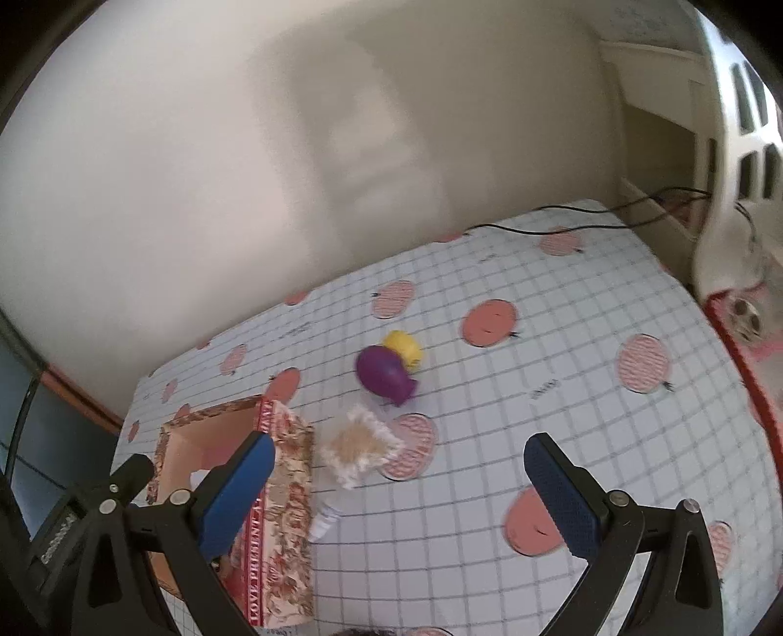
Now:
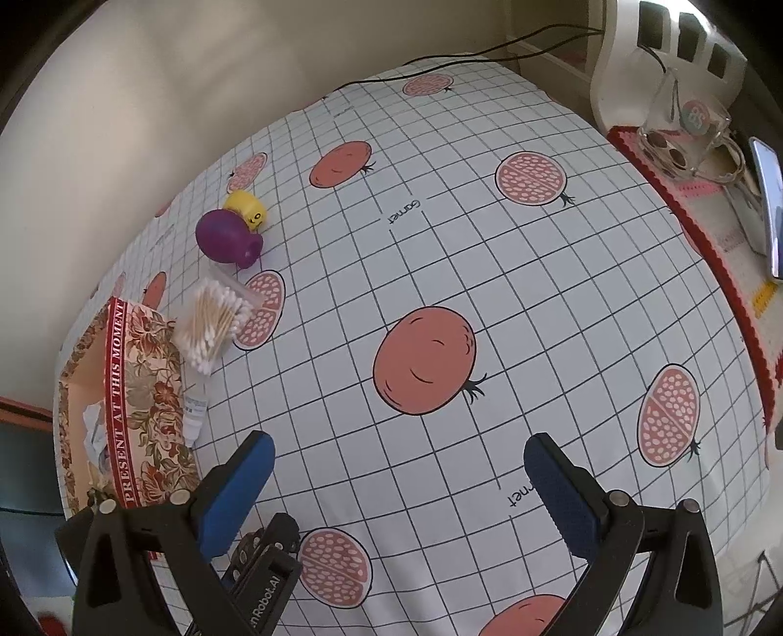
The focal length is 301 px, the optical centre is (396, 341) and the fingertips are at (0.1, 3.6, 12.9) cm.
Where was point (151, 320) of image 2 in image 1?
[293, 424]
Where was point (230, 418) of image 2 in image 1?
[363, 530]
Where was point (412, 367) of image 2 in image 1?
[534, 521]
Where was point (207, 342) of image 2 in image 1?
[359, 467]
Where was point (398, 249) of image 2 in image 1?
[537, 424]
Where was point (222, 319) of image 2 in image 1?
[376, 450]
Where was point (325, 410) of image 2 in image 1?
[457, 544]
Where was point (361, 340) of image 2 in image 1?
[498, 496]
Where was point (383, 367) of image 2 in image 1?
[512, 519]
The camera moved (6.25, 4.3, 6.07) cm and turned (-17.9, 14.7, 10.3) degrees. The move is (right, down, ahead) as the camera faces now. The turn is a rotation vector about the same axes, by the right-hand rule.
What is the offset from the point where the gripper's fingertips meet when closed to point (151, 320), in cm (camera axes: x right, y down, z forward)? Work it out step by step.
Same point in image 1: (293, 424)
Lens distortion: too large to triangulate
Depth ≈ 22.1 cm
Right of the camera ≈ -24.1 cm
Down from the camera ≈ -2.0 cm
From the fingertips = (right, down, depth) - fingertips = (-24.1, -2.0, 22.1) - (0.1, 3.6, 12.9) = (-24.2, -5.6, 9.2) cm
Between the fingers? no
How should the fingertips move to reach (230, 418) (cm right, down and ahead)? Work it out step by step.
Same point in image 1: (363, 530)
Lens distortion: too large to triangulate
Depth ≈ 21.1 cm
Right of the camera ≈ -13.5 cm
Down from the camera ≈ 6.2 cm
From the fingertips = (right, down, depth) - fingertips = (-13.5, 6.2, 21.1) - (0.1, 3.6, 12.9) = (-13.6, 2.6, 8.2) cm
Between the fingers? no
